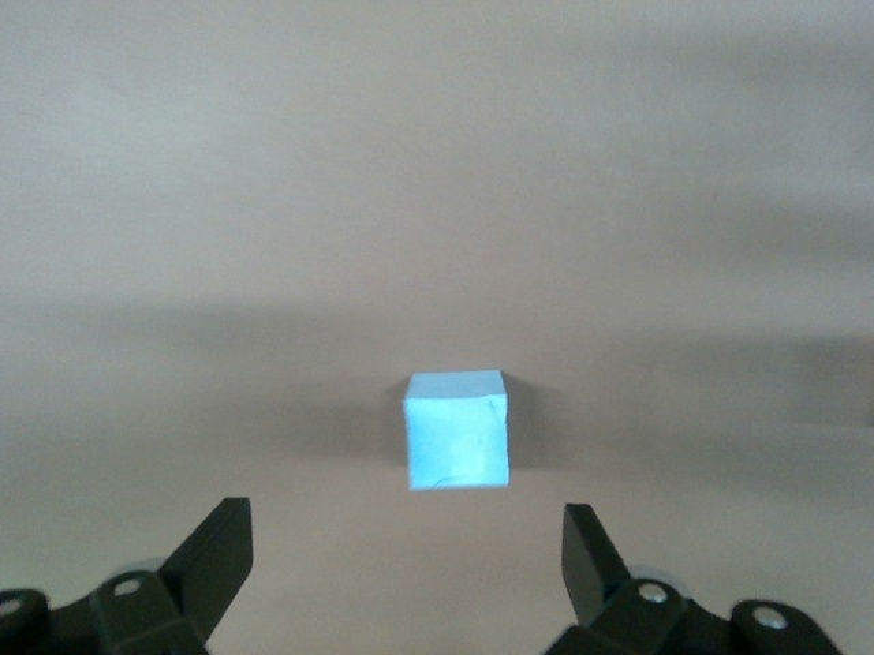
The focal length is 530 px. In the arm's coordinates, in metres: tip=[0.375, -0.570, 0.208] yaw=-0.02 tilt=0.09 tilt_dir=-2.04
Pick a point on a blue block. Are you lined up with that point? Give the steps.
Blue block: at (456, 430)
Spot straight below the gripper: (433, 398)
Gap right in the picture ~ 0.013 m
Gap up in the picture ~ -0.018 m
Picture right, in the arm's axes = (cos(yaw), sin(yaw)) = (cos(-0.02), sin(-0.02)) = (1.000, -0.020)
Picture up, in the arm's axes = (-sin(yaw), cos(yaw)) = (0.020, 1.000)
Move = gap right * picture right + gap up * picture up = 0.013 * (1.000, -0.020) + (-0.018) * (0.020, 1.000) = (0.013, -0.018) m
Target = tip + move = (0.375, -0.570) + (0.013, -0.018) = (0.388, -0.588) m
Distance to move = sqrt(0.013**2 + (-0.018)**2) = 0.022 m
Lined up (within 0.02 m)? 0.022 >= 0.02, so no
